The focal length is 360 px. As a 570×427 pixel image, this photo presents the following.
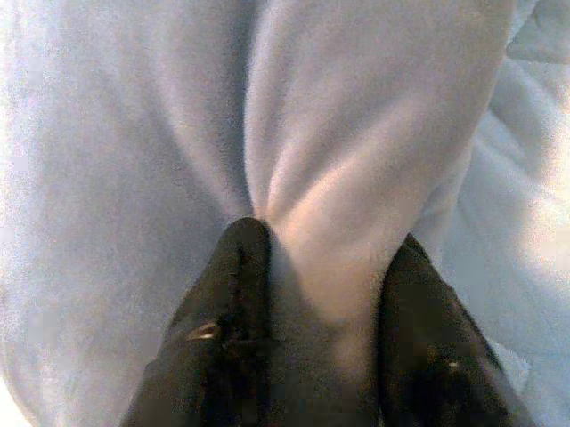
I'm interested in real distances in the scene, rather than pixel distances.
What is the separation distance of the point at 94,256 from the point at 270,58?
0.232 feet

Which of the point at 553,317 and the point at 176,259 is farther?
the point at 553,317

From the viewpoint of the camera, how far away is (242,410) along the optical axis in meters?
0.062

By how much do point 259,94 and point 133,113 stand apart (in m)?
0.039

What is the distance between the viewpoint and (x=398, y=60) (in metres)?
0.071

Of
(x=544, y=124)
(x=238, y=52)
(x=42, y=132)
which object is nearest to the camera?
(x=238, y=52)

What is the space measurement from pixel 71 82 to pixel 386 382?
0.113 meters

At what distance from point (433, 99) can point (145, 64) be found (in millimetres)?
73

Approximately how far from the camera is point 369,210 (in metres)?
0.074

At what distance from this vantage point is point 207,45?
89mm

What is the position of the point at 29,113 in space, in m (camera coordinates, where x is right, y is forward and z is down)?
(-0.078, 0.110, -0.030)

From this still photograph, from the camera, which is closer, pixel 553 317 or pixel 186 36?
pixel 186 36

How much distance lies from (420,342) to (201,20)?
85mm

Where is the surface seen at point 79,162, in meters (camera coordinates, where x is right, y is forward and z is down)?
(-0.059, 0.104, -0.014)

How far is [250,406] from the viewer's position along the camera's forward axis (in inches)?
2.50

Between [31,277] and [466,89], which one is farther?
[31,277]

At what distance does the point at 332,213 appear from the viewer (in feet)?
0.251

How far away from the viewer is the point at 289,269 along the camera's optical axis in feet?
0.257

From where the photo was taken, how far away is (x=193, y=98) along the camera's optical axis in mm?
94

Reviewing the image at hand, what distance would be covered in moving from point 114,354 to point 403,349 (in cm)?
7.4

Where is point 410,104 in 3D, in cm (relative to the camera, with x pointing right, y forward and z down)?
(2.5, 7.1, -2.1)

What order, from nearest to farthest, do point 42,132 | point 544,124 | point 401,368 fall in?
point 401,368 < point 42,132 < point 544,124

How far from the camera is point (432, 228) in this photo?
8.4cm
